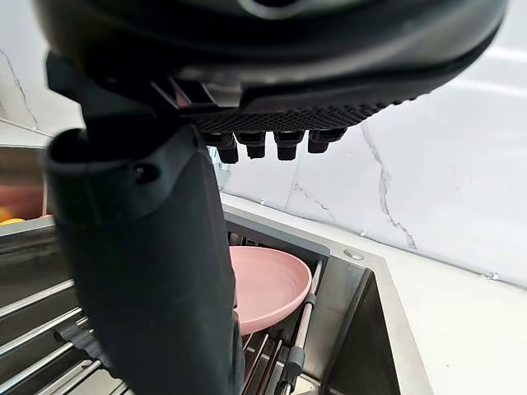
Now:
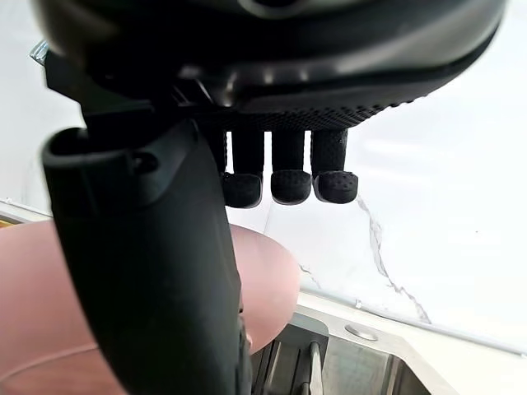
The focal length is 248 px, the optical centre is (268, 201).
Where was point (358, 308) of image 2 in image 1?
[362, 235]
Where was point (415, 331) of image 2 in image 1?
[403, 253]
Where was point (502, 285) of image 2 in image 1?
[482, 226]
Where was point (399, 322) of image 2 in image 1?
[392, 246]
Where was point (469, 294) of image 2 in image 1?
[452, 230]
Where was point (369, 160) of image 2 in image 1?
[388, 117]
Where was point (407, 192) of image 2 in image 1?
[417, 148]
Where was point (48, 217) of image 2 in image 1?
hidden
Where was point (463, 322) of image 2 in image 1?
[442, 249]
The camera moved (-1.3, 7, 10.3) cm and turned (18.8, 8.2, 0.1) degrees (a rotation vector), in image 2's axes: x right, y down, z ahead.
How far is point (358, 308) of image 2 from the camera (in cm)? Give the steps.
Same point in image 1: (362, 235)
Lens distortion: small
Corrected for the turn = (362, 235) rotated by (-18.8, -8.2, -0.1) degrees = (331, 321)
Disparity in x = 331 - 358 = -27 px
Pixels from centre = 331 - 268 = 63 px
Depth = (focal length * move right - pixels from centre * move ahead) / disparity = (248 * (-1.3) - 63 * 10.3) / (-27) = (-322.4 - 648.9) / (-27) = -971.3 / (-27) = 36.0 cm
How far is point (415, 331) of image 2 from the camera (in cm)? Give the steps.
Same point in image 1: (403, 253)
Lens distortion: small
Corrected for the turn = (403, 253) rotated by (-18.8, -8.2, -0.1) degrees = (374, 340)
Disparity in x = 374 - 415 = -41 px
Pixels from centre = 374 - 268 = 106 px
Depth = (focal length * move right - pixels from centre * move ahead) / disparity = (248 * (-1.3) - 106 * 10.3) / (-41) = (-322.4 - 1091.8) / (-41) = -1414.2 / (-41) = 34.5 cm
